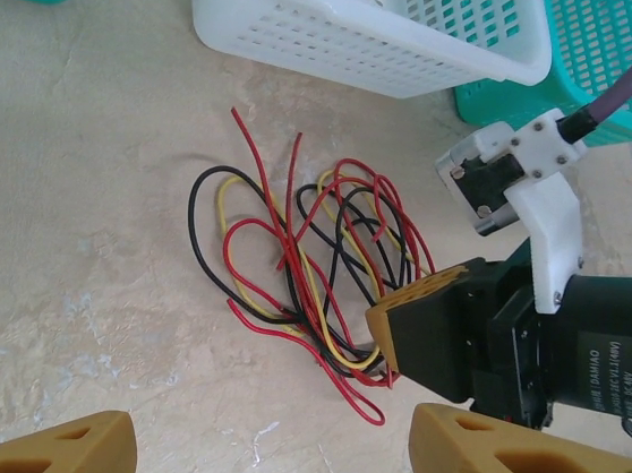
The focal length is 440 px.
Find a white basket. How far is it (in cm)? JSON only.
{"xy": [308, 36], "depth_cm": 25.5}
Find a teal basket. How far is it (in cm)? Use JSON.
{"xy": [590, 25], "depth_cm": 50.2}
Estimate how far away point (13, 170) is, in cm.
22.0
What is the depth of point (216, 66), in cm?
29.2
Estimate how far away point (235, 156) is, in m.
0.287
